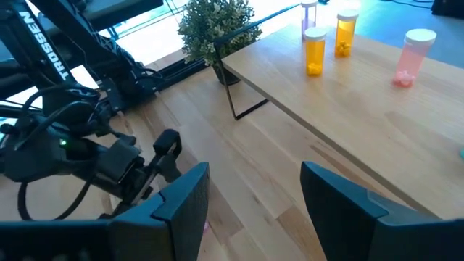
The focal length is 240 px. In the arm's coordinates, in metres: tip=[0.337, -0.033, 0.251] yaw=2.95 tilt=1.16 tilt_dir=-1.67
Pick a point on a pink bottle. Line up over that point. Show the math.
Pink bottle: pixel (419, 38)
Spot straight below the gripper: (280, 252)
Error right in the picture: about 0.174 m
Error up in the picture: about 0.176 m
Picture right, in the arm's axes = (cos(yaw), sin(yaw)) = (cos(2.95), sin(2.95)) = (-0.982, 0.190)
Picture up, in the arm's axes = (-sin(yaw), cos(yaw)) = (-0.190, -0.982)
Move = error right * picture right + error up * picture up = 0.174 * (-0.982, 0.190) + 0.176 * (-0.190, -0.982) = (-0.204, -0.140) m
Goal = tip + move = (0.337, -0.033) + (-0.204, -0.140) = (0.133, -0.173) m
Distance to move = sqrt((-0.204)^2 + (-0.140)^2) = 0.247 m
Lined up already (within 0.02 m)? 0.247 >= 0.02, so no
